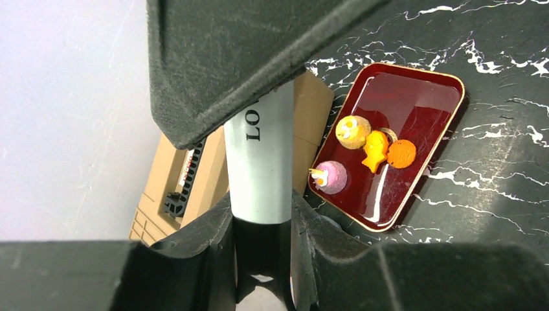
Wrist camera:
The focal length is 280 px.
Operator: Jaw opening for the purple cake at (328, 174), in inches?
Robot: 2.2 inches
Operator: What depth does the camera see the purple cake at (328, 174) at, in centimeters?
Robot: 45.6 centimeters
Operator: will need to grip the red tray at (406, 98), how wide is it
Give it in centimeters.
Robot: 16.3 centimeters
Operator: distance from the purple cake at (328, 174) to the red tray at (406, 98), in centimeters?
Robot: 16.6 centimeters
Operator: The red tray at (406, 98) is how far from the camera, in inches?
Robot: 16.7 inches
